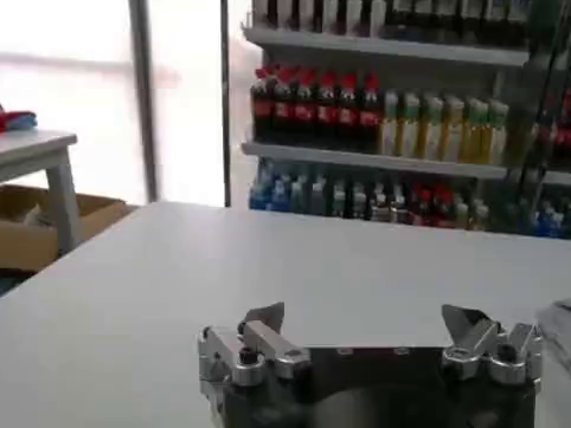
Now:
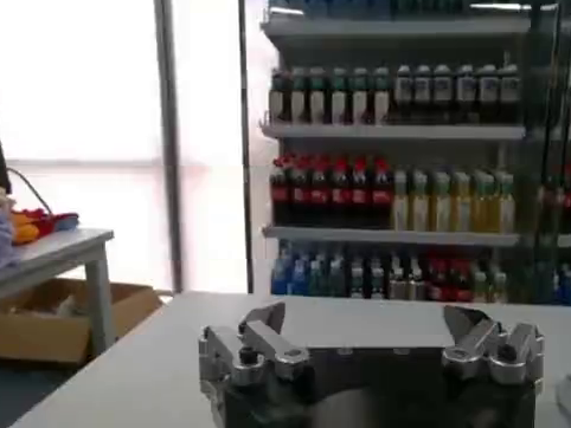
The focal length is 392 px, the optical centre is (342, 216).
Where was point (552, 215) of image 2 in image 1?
[543, 151]
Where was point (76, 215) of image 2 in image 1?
[32, 115]
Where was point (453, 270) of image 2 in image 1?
[435, 199]
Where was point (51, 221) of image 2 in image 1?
[2, 119]
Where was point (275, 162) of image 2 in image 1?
[257, 72]
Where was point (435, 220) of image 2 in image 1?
[423, 147]
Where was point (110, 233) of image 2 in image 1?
[73, 137]
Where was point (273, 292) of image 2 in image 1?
[251, 209]
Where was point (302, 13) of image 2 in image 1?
out of view
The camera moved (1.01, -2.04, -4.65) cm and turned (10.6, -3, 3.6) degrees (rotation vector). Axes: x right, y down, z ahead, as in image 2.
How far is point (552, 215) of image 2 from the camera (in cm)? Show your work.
Match in image 1: (543, 151)
Lens distortion: small
Corrected for the turn = (543, 151) rotated by (-10.6, 3, -3.6) degrees = (564, 210)
Shift in x = 564 - 552 = 12 px
Pixels from centre = 564 - 342 = 222 px
Depth = (focal length * move right - pixels from centre * move ahead) / shift = (392 * 1.01 - 222 * (-4.65)) / 12 = (395.92 - (-1032.3)) / 12 = 1428.22 / 12 = 119.0 cm
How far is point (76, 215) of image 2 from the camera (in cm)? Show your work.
Match in image 1: (32, 115)
Lens distortion: small
Corrected for the turn = (32, 115) rotated by (-10.6, 3, -3.6) degrees = (68, 210)
Shift in x = 68 - 76 = -8 px, too small to triangulate
Depth: about 113.4 cm
